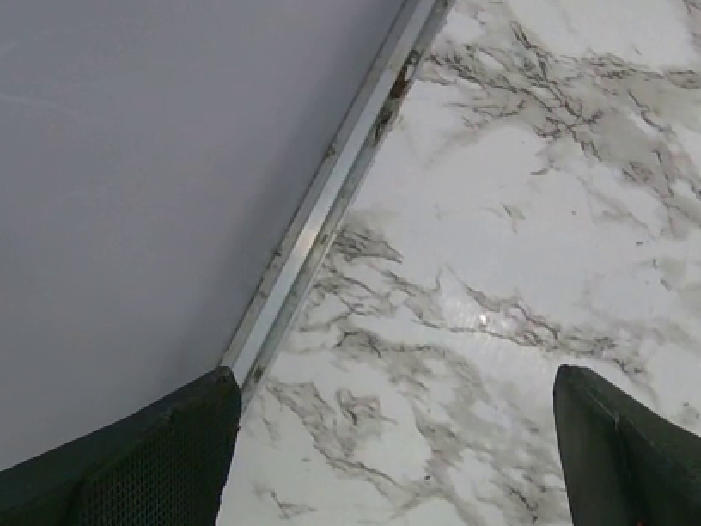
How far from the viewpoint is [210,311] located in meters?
0.371

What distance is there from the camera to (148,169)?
0.909 ft

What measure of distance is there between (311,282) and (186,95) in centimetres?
14.0

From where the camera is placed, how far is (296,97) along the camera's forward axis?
356mm

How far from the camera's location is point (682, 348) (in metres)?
0.327

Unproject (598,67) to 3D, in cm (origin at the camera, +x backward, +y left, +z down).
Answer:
(-37.4, -14.1, -11.1)

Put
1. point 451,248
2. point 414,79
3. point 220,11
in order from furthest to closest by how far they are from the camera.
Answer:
point 414,79, point 451,248, point 220,11

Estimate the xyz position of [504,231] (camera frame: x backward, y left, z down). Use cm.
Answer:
(-36.5, -8.5, -1.7)

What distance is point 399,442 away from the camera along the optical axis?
13.86 inches

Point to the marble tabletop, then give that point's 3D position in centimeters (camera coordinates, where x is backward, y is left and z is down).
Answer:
(646, 134), at (-35.8, -16.3, -7.1)

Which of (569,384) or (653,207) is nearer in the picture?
(569,384)

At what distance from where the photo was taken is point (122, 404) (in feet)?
1.089

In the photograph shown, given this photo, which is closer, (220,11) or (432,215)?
(220,11)

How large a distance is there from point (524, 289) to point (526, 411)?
0.065 meters

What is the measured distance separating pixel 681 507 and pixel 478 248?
0.974 feet

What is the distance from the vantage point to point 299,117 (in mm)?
370

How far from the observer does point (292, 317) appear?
385 mm

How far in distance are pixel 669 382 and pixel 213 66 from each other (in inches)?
10.31
